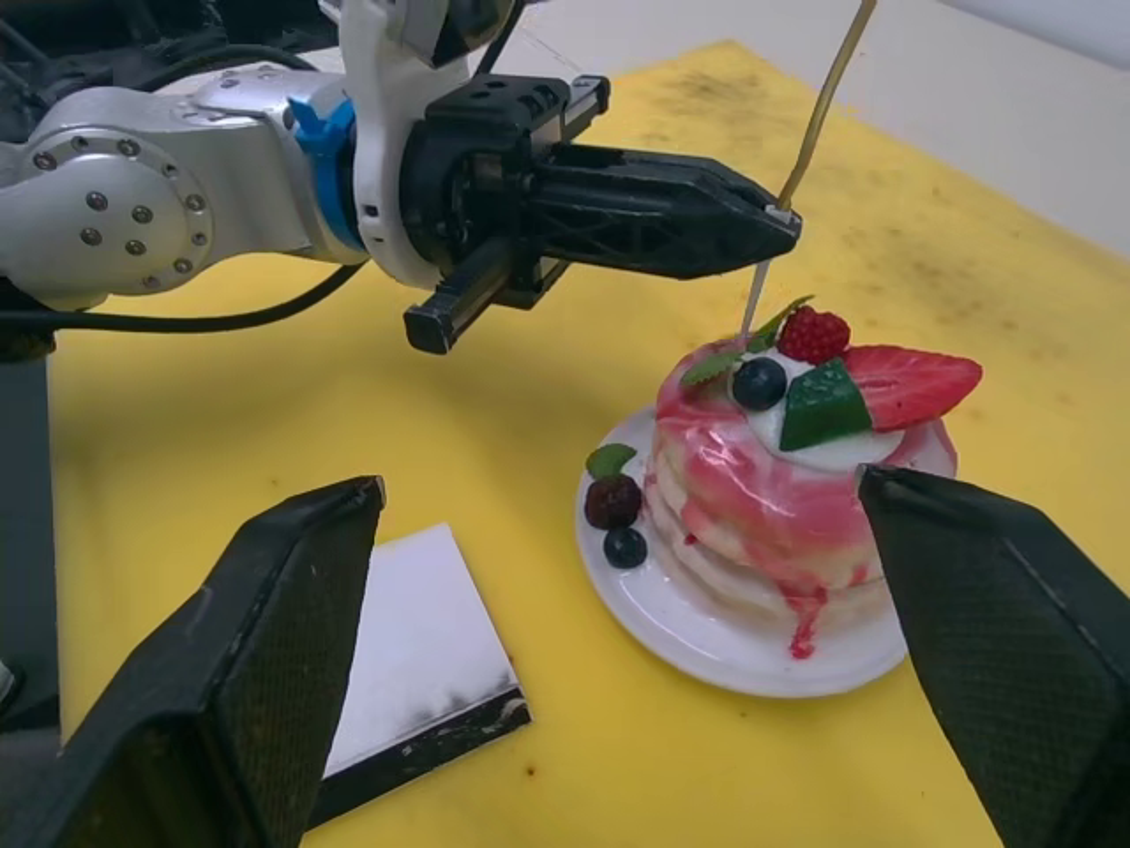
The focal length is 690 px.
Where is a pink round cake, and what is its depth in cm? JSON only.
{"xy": [770, 416], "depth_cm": 18.3}
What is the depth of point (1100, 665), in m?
0.06
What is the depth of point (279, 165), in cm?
21.7
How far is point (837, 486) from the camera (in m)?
0.17
